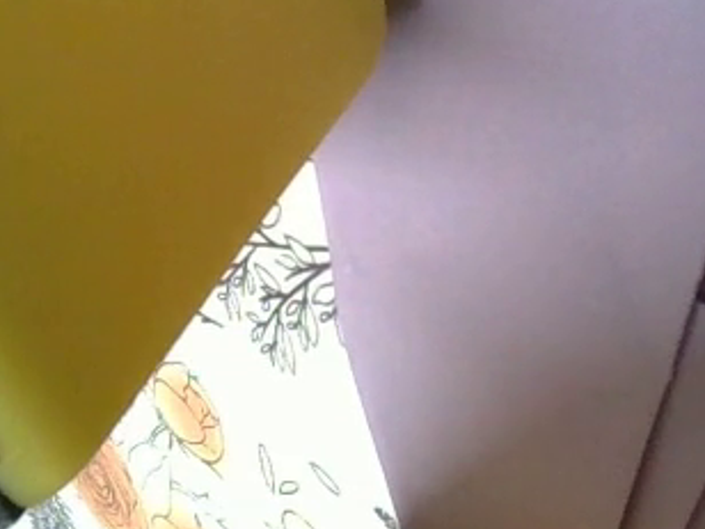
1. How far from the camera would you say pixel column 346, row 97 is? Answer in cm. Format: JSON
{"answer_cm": 6.1}
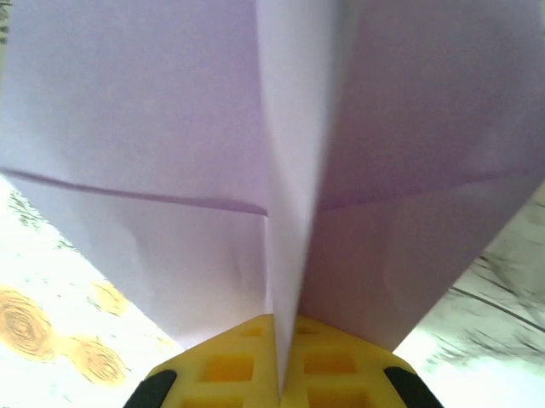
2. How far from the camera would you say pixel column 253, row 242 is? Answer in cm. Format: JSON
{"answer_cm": 10.3}
